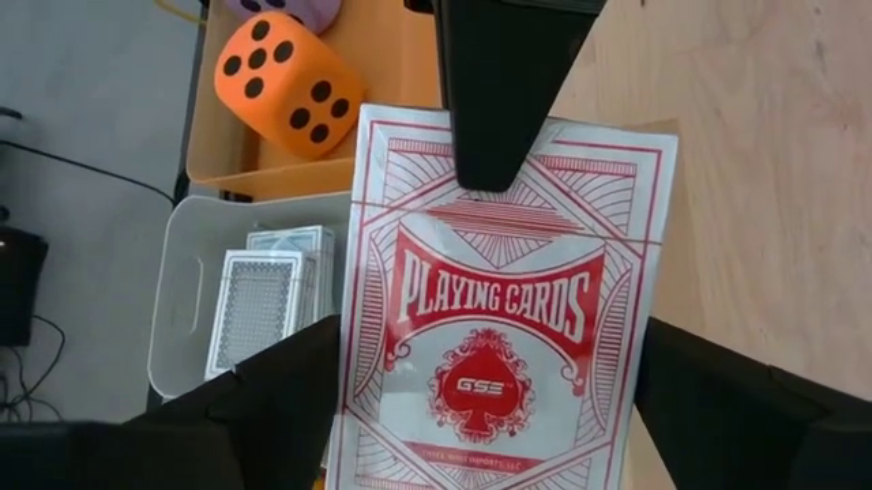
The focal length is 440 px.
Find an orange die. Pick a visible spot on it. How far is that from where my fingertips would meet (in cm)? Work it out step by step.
Where the fingertips would meet: at (480, 327), depth ≈ 11.0 cm
Orange die: at (289, 85), depth ≈ 30.8 cm
Forward = object depth - fingertip depth = 30.8 - 11.0 = 19.8 cm
Right of the fingertips ≈ -11.5 cm
Down from the fingertips ≈ -13.5 cm
Distance = √(forward² + right² + down²) = √(19.8² + (-11.5)² + (-13.5)²) = 26.6 cm
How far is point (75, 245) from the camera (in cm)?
182.0
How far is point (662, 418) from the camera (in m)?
0.087
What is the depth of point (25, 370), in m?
1.757
